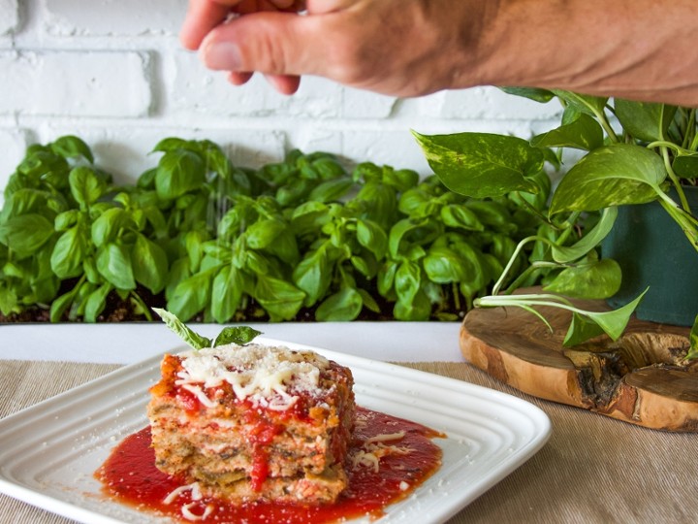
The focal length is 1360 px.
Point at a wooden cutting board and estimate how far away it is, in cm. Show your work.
Location: (588, 366)
Edge pixels: (460, 333), (697, 393)
Size in pixels = sqrt((697 - 460)^2 + (393 - 333)^2) = 244 px
Real size: about 17.1 cm
Depth = focal length * real size / size in pixels = 1360 * 17.1 / 244 = 95.3 cm
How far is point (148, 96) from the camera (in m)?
1.21
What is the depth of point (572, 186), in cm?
91.8
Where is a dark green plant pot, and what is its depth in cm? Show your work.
Location: (655, 263)
Edge pixels: (639, 205), (672, 323)
Size in pixels = sqrt((672 - 639)^2 + (323 - 205)^2) = 123 px
Real size: about 8.9 cm
Depth = focal length * real size / size in pixels = 1360 * 8.9 / 123 = 98.4 cm
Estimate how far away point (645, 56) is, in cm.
74.2
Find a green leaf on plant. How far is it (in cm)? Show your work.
Location: (482, 163)
Edge pixels: (424, 152), (539, 171)
Size in pixels = sqrt((539 - 424)^2 + (171 - 152)^2) = 117 px
Real size: about 7.9 cm
Depth = focal length * real size / size in pixels = 1360 * 7.9 / 117 = 91.8 cm
